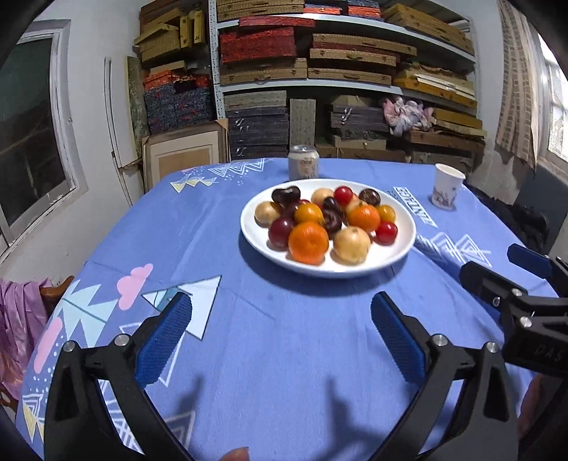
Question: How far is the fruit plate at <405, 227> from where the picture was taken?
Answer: Roughly 11.2 in from the viewpoint.

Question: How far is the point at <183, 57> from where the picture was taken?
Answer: Roughly 44.9 in from the viewpoint.

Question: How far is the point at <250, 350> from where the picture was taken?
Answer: Roughly 7.1 in from the viewpoint.

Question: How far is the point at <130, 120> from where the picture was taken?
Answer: Roughly 43.3 in from the viewpoint.

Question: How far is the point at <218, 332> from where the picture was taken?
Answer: Roughly 7.8 in from the viewpoint.

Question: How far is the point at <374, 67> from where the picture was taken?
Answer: Roughly 38.1 in from the viewpoint.

